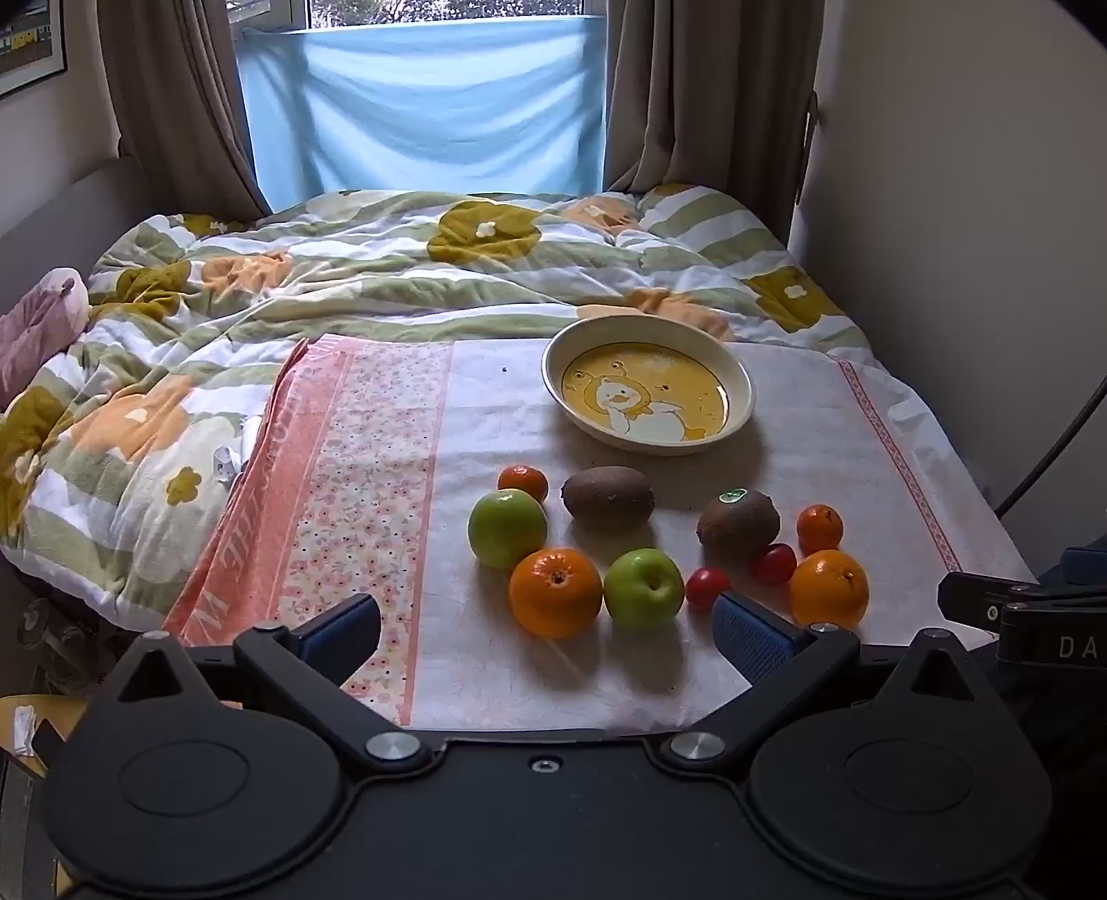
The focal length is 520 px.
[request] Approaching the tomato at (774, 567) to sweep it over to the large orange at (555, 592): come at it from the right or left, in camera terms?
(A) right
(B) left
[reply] (A)
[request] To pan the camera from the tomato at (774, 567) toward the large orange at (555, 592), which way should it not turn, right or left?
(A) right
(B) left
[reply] (A)
